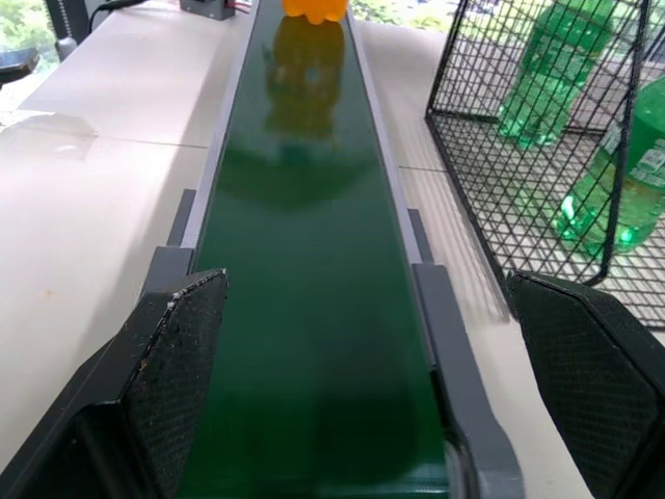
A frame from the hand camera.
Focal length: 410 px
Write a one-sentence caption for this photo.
A gripper faces along a green conveyor belt on a pale tabletop, beside a black wire basket.
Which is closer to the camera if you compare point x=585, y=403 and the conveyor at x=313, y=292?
point x=585, y=403
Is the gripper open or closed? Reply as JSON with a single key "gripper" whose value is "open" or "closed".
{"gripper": "open"}
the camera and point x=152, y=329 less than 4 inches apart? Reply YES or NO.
YES
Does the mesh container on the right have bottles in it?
Yes, green ones.
